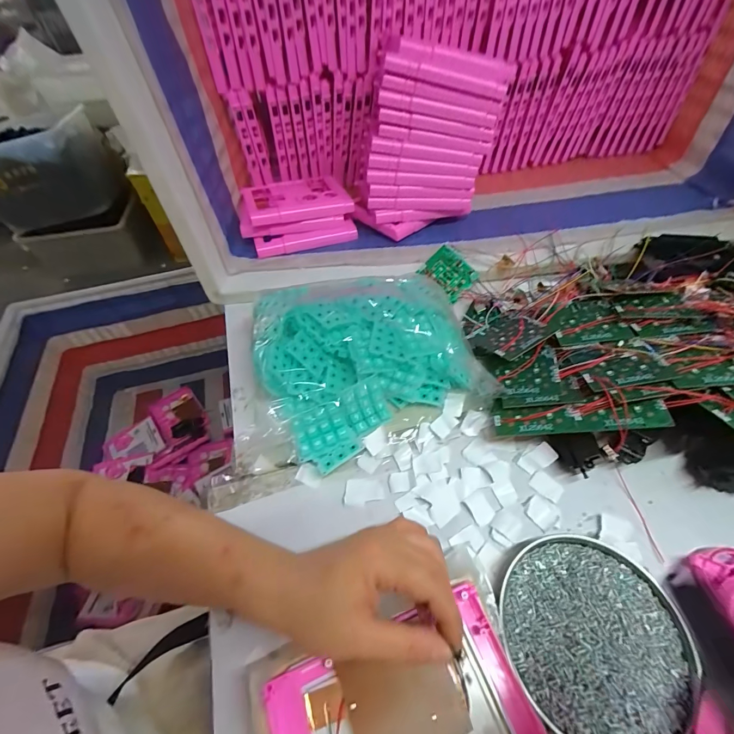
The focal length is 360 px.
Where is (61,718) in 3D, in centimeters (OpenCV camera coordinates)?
(-17.3, 19.9, 20.2)

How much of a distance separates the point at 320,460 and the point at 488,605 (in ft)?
0.623

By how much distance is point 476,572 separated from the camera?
0.966 feet

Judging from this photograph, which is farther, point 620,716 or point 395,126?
point 395,126

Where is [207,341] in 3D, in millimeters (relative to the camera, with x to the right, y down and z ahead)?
(-521, -82, 1159)

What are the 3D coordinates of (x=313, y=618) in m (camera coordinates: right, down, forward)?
(-0.034, 0.160, 0.226)

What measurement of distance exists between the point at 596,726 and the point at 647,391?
0.256m

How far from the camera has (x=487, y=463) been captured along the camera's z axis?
37.1 centimetres

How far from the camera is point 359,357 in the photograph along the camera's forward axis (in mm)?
391

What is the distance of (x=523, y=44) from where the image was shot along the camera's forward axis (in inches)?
21.62

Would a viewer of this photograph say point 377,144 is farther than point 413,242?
No

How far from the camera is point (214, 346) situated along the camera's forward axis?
1.180 metres

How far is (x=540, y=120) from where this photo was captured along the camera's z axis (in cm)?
62.9

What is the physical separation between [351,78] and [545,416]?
0.594m

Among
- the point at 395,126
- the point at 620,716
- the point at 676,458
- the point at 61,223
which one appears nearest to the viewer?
the point at 620,716

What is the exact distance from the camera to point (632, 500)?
34.9cm

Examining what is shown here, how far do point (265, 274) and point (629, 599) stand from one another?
545 millimetres

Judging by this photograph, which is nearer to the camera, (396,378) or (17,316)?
(396,378)

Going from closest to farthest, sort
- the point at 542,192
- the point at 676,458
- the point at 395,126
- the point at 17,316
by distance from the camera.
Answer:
the point at 676,458
the point at 395,126
the point at 542,192
the point at 17,316

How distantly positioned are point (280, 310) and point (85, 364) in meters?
1.039

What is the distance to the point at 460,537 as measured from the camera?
332mm

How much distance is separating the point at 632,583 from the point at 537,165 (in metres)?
0.702

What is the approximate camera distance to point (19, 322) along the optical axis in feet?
3.079
